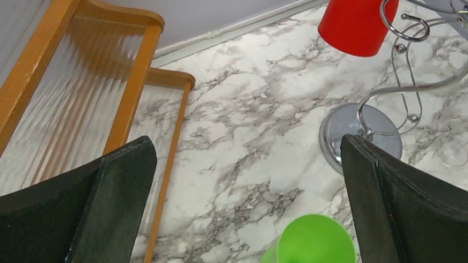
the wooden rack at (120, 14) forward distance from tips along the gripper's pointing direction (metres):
0.32
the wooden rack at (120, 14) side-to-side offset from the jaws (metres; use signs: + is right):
-0.19
